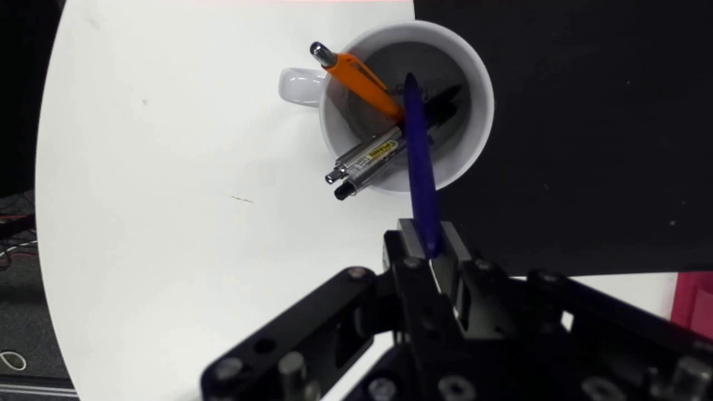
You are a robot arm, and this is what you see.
> How far off is the surface at [76, 365] from whoever took this picture? Roughly is fine.
44cm
> How far does the camera sit from the blue pen near [421, 166]? Roughly is fine.
18cm
> Tell me how far into the scene the surface at [362, 163] sits, measured from the camera. Roughly is fine.
20cm
> What's the range from the camera to the surface at [331, 335]? Roughly is fine.
10cm
> Tell me the distance between the camera and the surface at [665, 126]. Roughly is fine.
26cm
> Which of the surface at [86, 293] or the surface at [249, 41] is the shorter distance from the camera?
The surface at [249, 41]
